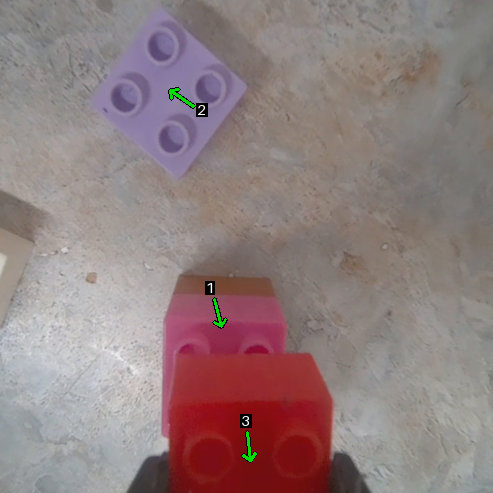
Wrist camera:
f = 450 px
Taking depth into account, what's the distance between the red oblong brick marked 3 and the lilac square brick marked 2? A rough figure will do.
The lilac square brick marked 2 lies at a distance from the red oblong brick marked 3 of about 3 inches.
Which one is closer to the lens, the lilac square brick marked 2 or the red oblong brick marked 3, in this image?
Out of the lilac square brick marked 2 and the red oblong brick marked 3, closest to the camera is the red oblong brick.
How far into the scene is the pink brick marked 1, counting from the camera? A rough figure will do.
Seen from the camera, the pink brick marked 1 lies at a depth of 5 inches.
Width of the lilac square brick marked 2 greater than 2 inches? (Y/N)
N
